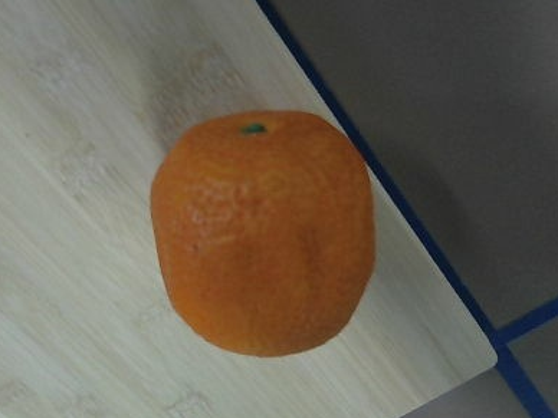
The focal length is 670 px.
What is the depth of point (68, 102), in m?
0.227
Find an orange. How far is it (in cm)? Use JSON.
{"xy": [266, 234], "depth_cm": 18.5}
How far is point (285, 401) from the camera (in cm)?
29.5
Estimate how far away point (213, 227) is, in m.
0.186
